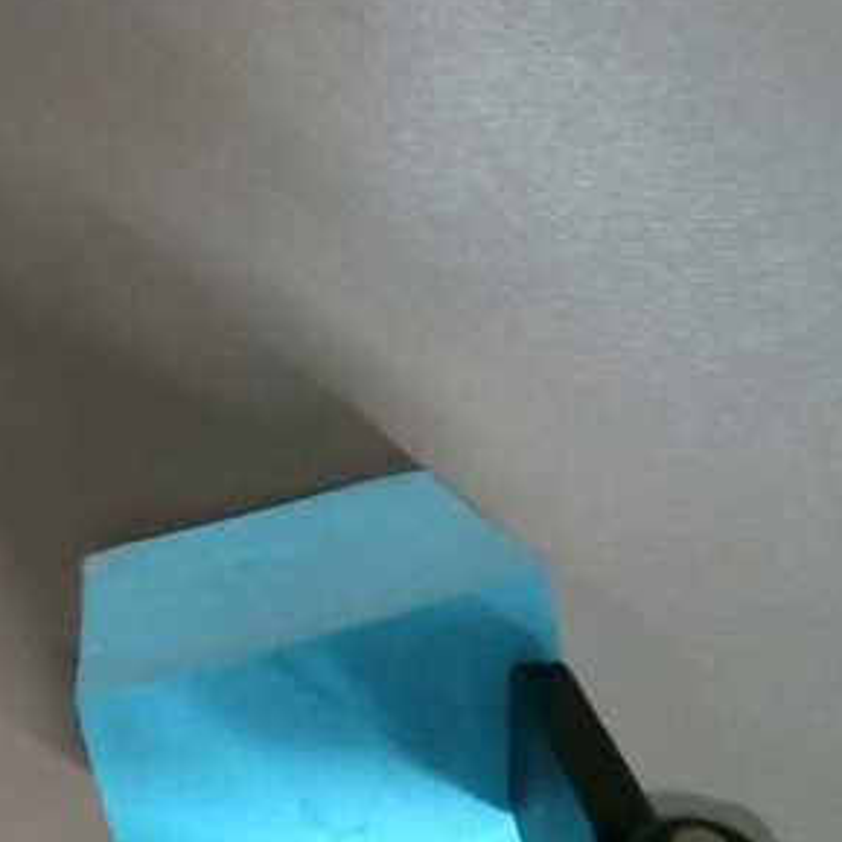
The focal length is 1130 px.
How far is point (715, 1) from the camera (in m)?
0.180
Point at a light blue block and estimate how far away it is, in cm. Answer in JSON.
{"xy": [295, 668], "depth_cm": 14.3}
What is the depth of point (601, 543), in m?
0.199
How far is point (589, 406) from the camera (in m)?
0.194
